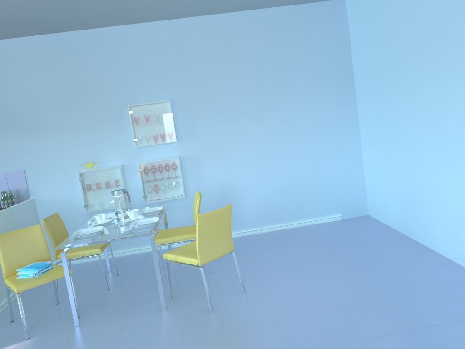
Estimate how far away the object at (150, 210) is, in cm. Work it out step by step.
Endpoints: (139, 211), (163, 208)
Real span ≈ 22.6 cm
Apparent span = √((163 - 139)² + (211 - 208)²) = 24 px
Focal length ≈ 400 px
Depth = focal length · real span / apparent span = 400 · 22.6 / 24 = 376.7 cm
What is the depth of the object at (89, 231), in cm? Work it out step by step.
Endpoints: (72, 234), (103, 229)
Real span ≈ 24.5 cm
Apparent span = √((103 - 72)² + (234 - 229)²) = 31 px
Depth = focal length · real span / apparent span = 400 · 24.5 / 31 = 316.1 cm
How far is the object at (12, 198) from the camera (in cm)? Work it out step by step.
Endpoints: (10, 190), (13, 205)
Real span ≈ 16.6 cm
Apparent span = √((13 - 10)² + (205 - 190)²) = 15 px
Depth = focal length · real span / apparent span = 400 · 16.6 / 15 = 442.7 cm
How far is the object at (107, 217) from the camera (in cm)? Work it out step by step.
Endpoints: (88, 220), (113, 217)
Real span ≈ 23.8 cm
Apparent span = √((113 - 88)² + (220 - 217)²) = 25 px
Depth = focal length · real span / apparent span = 400 · 23.8 / 25 = 380.8 cm
